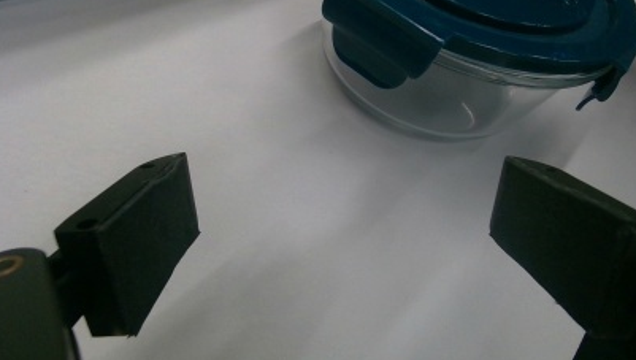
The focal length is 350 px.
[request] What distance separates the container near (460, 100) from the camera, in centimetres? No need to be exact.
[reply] 20
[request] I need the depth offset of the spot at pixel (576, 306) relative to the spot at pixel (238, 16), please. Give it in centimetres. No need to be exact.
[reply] -15
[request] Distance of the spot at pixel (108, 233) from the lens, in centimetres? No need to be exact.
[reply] 6
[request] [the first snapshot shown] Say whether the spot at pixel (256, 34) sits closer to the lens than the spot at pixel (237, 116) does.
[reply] No.
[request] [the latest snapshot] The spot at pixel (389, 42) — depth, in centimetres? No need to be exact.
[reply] 12
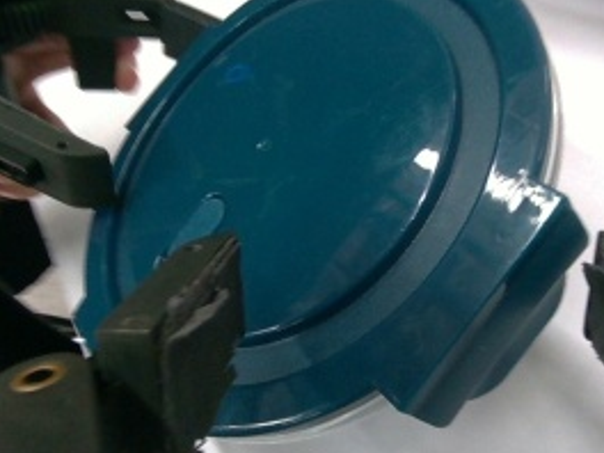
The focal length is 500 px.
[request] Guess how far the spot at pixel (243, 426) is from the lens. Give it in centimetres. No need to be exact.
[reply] 9
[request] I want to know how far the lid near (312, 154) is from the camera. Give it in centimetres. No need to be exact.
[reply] 12
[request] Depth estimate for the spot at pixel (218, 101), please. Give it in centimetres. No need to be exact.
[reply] 17
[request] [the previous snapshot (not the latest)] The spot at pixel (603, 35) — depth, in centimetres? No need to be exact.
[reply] 14
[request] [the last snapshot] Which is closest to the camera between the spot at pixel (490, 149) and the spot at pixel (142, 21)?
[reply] spot at pixel (490, 149)
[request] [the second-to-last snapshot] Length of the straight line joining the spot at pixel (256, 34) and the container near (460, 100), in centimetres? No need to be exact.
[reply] 13
